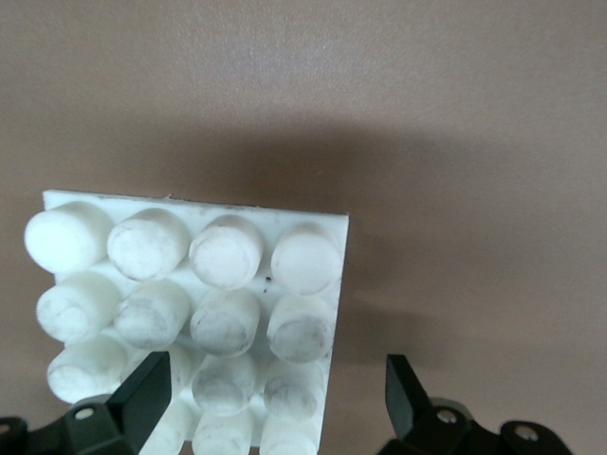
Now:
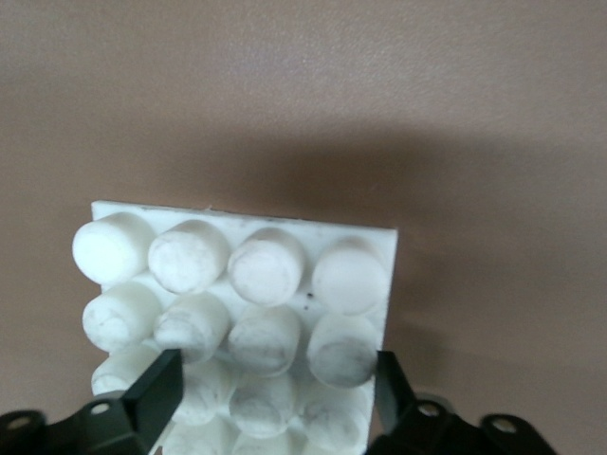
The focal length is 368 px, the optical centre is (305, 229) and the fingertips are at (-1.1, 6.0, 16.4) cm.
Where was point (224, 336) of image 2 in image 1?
[186, 321]
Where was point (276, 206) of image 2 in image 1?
[234, 194]
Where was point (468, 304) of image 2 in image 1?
[414, 282]
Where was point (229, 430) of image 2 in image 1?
[192, 411]
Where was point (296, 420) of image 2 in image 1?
[257, 396]
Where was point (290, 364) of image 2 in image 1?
[251, 344]
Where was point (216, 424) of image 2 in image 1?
[178, 406]
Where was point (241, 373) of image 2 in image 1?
[203, 356]
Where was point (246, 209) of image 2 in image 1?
[205, 198]
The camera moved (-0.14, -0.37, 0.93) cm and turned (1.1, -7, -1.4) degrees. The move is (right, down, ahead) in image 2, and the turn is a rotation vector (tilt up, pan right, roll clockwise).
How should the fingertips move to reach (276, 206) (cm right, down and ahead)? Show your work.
In image 1: (234, 194)
Lens distortion: small
Corrected for the turn = (234, 194) rotated by (-1.1, 7, 1.4) degrees = (281, 200)
Disparity in y = 200 - 206 = -6 px, too small to triangulate
Depth ~ 15.0 cm
Right of the camera = (x - centre x) * depth / focal length = (276 - 305) * 15.0 / 368 = -1.2 cm
Down from the camera = (y - centre y) * depth / focal length = (206 - 229) * 15.0 / 368 = -0.9 cm
Offset = (right, down, depth) - fingertips = (-1.2, -0.9, 15.0) - (-1.1, 6.0, 16.4) = (-0.1, -6.9, -1.4) cm
If I closed now, would that point be between the fingertips? no
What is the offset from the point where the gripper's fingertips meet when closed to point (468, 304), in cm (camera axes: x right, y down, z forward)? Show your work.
In image 1: (414, 282)
Lens distortion: small
Corrected for the turn = (414, 282) rotated by (-1.1, 7, 1.4) degrees = (464, 295)
Disparity in y = 295 - 304 = -9 px, too small to triangulate
Depth ~ 14.8 cm
Right of the camera = (x - centre x) * depth / focal length = (468 - 305) * 14.8 / 368 = 6.6 cm
Down from the camera = (y - centre y) * depth / focal length = (304 - 229) * 14.8 / 368 = 3.0 cm
Offset = (right, down, depth) - fingertips = (6.6, 3.0, 14.8) - (-1.1, 6.0, 16.4) = (7.7, -3.0, -1.6) cm
If I closed now, would that point be between the fingertips? no
